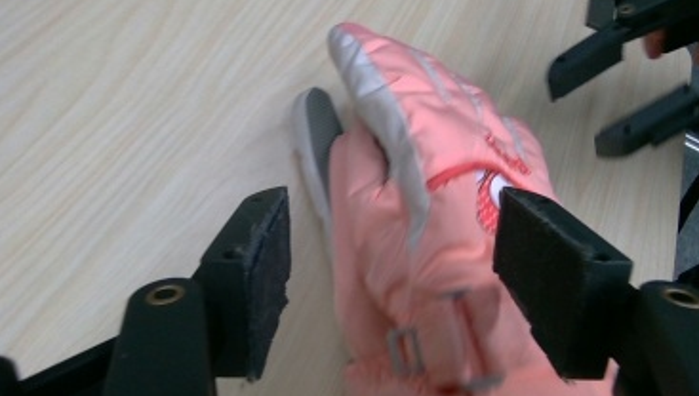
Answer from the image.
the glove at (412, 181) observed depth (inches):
6.3
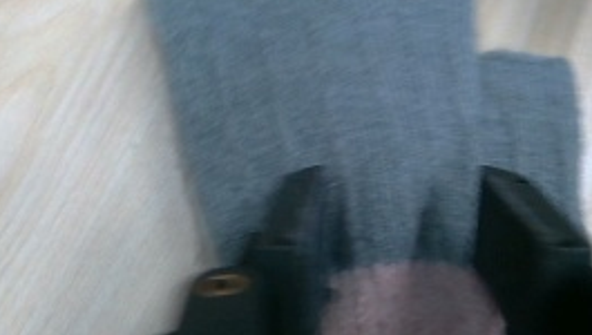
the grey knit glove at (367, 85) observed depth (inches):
4.7
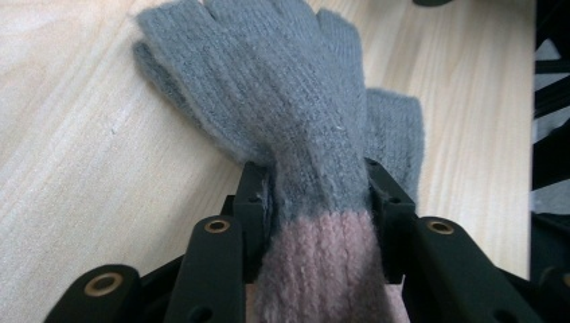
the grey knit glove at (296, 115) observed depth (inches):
3.3
